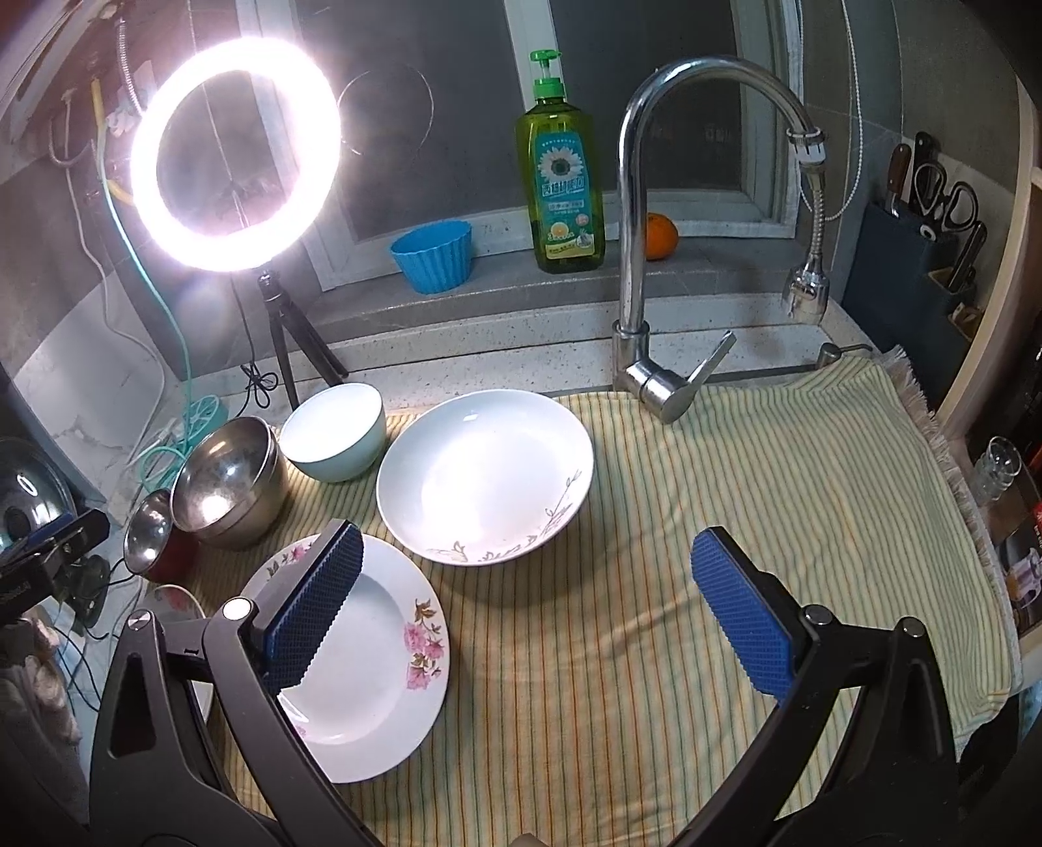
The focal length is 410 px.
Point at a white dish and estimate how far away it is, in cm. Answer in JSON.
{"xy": [485, 472], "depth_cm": 35.2}
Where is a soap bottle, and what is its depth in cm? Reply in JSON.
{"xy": [559, 176], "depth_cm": 39.2}
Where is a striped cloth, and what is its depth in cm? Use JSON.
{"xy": [749, 481], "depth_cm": 29.9}
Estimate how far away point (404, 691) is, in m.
0.213
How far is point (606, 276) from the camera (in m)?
0.475
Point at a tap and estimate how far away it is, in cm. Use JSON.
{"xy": [634, 261], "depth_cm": 30.5}
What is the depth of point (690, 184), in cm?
52.4
